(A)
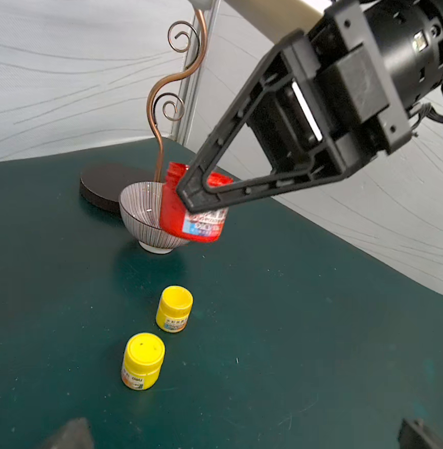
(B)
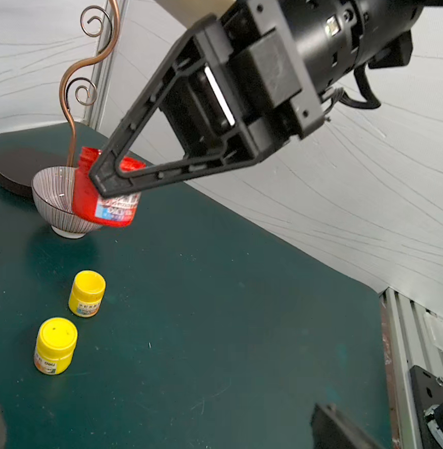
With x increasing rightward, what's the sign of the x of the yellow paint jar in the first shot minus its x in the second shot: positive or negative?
Positive
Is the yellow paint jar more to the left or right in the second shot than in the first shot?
Left
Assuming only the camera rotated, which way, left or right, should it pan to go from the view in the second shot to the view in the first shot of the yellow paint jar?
Left
